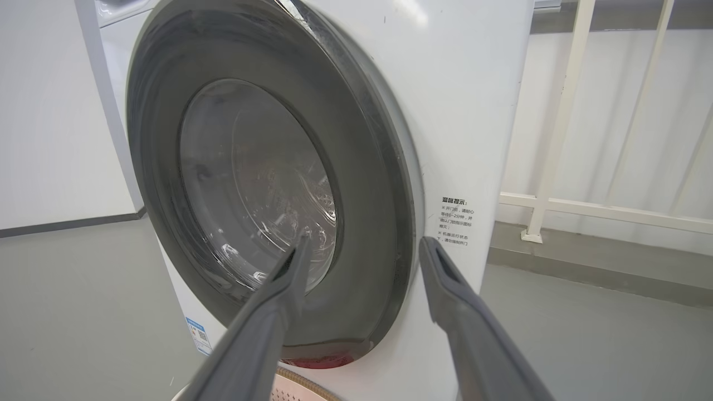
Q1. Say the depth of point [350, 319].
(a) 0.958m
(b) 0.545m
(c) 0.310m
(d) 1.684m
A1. (c)

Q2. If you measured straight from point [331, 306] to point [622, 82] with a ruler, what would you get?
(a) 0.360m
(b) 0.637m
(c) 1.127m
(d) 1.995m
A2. (c)

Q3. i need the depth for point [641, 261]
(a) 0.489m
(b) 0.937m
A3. (b)

